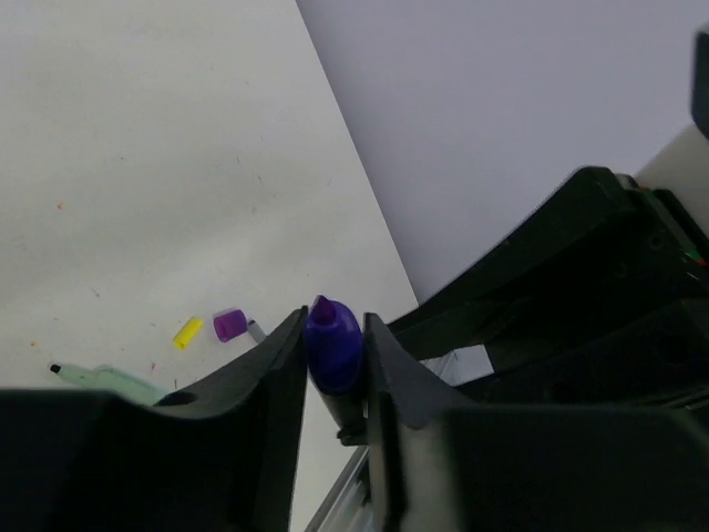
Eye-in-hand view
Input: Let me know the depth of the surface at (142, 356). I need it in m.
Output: 0.371
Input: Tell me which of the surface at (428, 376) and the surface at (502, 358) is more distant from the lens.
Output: surface at (502, 358)
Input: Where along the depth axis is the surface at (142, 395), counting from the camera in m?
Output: 0.351
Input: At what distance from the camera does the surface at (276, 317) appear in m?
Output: 0.511
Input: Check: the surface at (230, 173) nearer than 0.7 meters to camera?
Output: Yes.
